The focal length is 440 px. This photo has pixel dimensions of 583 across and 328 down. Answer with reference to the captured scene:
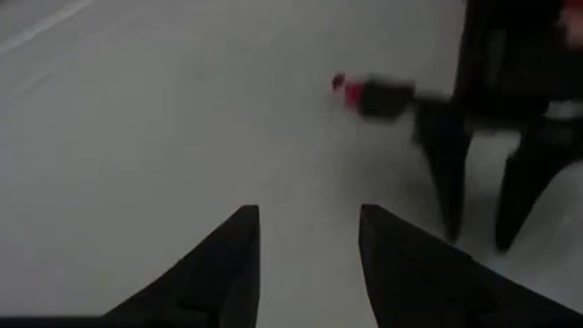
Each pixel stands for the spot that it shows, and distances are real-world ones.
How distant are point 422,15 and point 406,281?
47.0cm

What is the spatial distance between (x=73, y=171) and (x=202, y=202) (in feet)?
0.356

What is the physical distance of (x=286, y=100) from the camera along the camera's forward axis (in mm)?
401

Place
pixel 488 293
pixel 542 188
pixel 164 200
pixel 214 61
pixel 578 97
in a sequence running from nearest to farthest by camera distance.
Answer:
pixel 488 293
pixel 578 97
pixel 542 188
pixel 164 200
pixel 214 61

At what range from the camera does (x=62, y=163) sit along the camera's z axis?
1.129ft

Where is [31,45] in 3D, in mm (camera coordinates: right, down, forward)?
(-262, -119, 419)

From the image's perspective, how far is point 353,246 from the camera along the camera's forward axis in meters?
0.325

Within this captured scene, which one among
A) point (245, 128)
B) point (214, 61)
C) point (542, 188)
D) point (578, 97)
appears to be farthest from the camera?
point (214, 61)

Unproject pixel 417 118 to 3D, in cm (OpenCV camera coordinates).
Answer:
(8.6, -3.1, 30.2)

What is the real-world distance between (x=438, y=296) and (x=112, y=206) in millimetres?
305

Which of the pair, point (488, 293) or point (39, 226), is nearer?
point (488, 293)

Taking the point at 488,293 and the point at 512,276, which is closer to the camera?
the point at 488,293

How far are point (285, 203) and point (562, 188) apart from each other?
0.232m

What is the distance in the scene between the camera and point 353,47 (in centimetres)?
45.0

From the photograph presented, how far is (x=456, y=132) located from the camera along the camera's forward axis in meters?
0.294

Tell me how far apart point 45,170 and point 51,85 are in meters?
0.097

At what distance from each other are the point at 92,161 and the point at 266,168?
0.467 ft

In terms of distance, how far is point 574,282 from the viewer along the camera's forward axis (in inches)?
12.71

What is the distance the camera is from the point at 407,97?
308 mm

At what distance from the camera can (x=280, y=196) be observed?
1.126ft

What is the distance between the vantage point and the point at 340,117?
1.296 ft

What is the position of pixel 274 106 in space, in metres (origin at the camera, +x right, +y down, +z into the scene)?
(-0.016, -0.052, 0.396)

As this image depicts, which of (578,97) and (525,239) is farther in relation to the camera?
(525,239)
